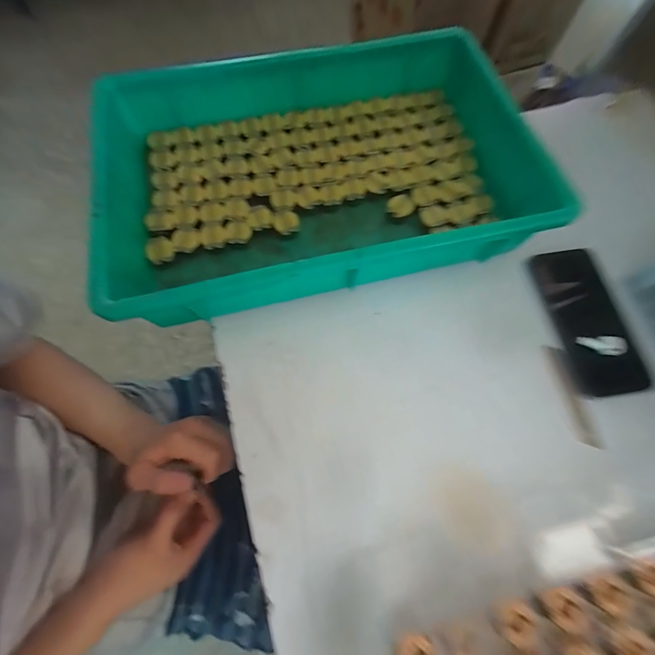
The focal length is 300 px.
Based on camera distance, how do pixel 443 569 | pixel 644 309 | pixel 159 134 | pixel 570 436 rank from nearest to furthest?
pixel 443 569 → pixel 570 436 → pixel 644 309 → pixel 159 134

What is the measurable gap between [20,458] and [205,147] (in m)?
0.370

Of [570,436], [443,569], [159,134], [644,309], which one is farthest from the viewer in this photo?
[159,134]

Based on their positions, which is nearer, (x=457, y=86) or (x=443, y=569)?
(x=443, y=569)

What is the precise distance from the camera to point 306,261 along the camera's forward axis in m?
0.243

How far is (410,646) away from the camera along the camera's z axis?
0.678 ft

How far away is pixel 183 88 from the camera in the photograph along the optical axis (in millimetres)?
327

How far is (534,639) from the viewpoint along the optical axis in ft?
0.679

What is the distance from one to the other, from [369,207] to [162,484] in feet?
1.147

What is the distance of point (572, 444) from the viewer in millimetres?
275

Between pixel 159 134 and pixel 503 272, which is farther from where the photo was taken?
pixel 159 134

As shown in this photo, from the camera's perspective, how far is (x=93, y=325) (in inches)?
43.90

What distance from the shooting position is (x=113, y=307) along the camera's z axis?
0.744 feet

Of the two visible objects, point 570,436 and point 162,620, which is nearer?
point 570,436

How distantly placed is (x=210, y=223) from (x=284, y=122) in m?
0.166

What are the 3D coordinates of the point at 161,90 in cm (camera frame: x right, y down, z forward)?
(-18.1, -25.8, 32.5)

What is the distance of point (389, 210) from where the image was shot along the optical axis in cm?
33.9

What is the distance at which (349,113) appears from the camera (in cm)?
37.7

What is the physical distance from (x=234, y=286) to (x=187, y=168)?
0.212m

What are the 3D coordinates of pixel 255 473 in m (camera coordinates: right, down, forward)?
(-0.065, 0.131, 0.268)

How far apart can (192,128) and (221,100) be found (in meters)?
0.052

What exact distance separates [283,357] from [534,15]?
1105mm

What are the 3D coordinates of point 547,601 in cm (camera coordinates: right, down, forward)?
(16.1, 20.1, 21.7)
